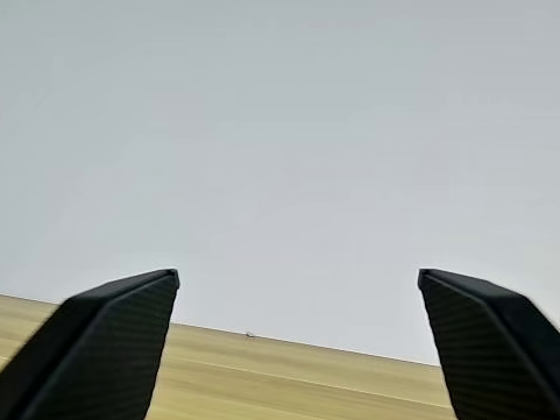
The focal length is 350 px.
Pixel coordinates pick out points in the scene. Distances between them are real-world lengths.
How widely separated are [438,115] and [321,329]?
1.447ft

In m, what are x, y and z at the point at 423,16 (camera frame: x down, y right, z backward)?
(-0.322, 0.241, -0.618)

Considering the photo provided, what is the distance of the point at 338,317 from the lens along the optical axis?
65.2 cm

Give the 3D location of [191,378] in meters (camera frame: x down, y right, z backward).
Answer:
(0.228, -0.120, -0.465)

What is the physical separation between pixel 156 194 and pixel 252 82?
287 mm

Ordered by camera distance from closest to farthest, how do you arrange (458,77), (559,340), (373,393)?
(559,340) < (373,393) < (458,77)

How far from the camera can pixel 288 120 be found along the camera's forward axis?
67.6 cm

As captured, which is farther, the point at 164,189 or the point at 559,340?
the point at 164,189

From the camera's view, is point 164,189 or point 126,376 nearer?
point 126,376

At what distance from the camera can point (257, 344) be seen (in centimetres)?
63.9

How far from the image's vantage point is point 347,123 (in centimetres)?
65.2

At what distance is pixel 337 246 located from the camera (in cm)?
64.9

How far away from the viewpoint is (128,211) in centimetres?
74.3

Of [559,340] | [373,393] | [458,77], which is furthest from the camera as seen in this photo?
[458,77]

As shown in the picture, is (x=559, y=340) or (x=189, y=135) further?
(x=189, y=135)

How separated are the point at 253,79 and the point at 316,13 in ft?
0.511

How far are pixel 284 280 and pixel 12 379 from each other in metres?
0.632

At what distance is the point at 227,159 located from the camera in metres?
0.695

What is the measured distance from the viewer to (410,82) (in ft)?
2.054

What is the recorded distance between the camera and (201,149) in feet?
2.348

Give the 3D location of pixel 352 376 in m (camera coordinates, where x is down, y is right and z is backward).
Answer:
(0.262, 0.113, -0.527)

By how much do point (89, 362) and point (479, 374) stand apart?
75 millimetres

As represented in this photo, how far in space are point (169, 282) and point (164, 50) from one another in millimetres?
733
